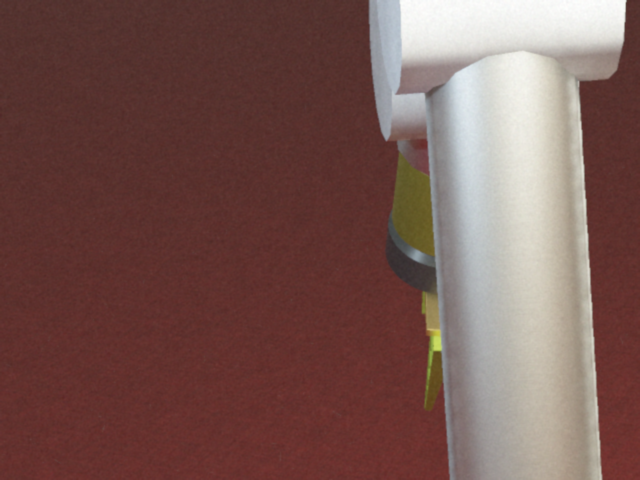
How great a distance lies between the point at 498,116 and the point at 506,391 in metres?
0.129

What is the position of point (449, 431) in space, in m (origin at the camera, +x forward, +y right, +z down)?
(1.037, 0.063, 0.093)

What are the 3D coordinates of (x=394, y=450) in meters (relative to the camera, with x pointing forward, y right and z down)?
(2.083, 0.072, 0.205)

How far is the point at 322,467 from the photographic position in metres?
2.053

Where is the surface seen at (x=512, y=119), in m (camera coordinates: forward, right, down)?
(0.988, 0.089, -0.056)

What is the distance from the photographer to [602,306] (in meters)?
2.439

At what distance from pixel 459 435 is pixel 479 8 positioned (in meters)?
0.205

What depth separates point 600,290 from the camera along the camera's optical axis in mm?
2491

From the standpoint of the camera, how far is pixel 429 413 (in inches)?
85.30

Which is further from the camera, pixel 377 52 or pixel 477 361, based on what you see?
pixel 377 52

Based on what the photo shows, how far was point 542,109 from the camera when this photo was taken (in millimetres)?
991

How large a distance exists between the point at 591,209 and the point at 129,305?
0.647m

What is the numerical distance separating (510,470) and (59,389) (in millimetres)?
1328

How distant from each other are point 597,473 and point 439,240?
0.444ft

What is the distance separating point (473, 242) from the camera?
1.000 m

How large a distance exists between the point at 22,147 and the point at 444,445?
52.35 inches

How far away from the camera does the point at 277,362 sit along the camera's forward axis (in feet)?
7.628

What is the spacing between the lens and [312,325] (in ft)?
7.973

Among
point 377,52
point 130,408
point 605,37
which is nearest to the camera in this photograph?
point 605,37

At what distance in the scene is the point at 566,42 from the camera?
3.229 ft

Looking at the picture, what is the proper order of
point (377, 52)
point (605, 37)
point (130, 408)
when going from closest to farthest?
point (605, 37), point (377, 52), point (130, 408)

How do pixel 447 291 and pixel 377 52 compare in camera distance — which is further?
pixel 377 52
